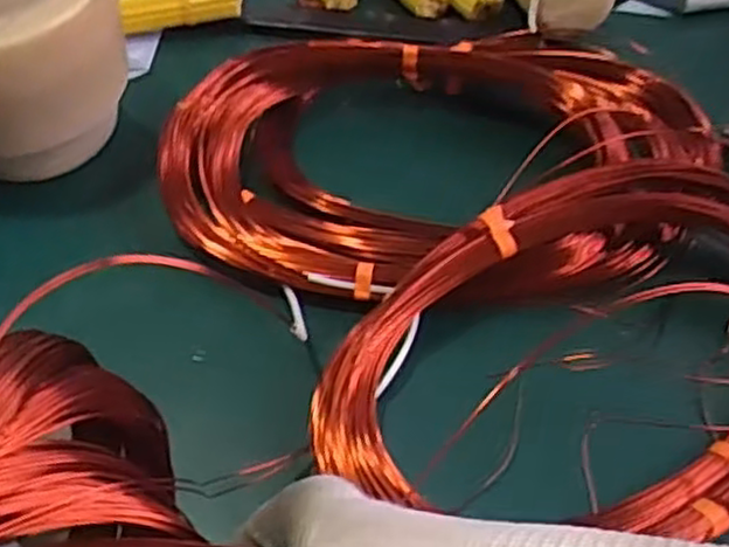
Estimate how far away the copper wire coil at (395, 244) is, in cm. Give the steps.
Edge pixels: (157, 167), (721, 167)
True size ~ 25.5 cm
Size in the image = 721 - 157 = 564 px
Focal length ~ 860 px
Distance from the camera = focal length * true size / size in the image = 860 * 25.5 / 564 = 38.9 cm
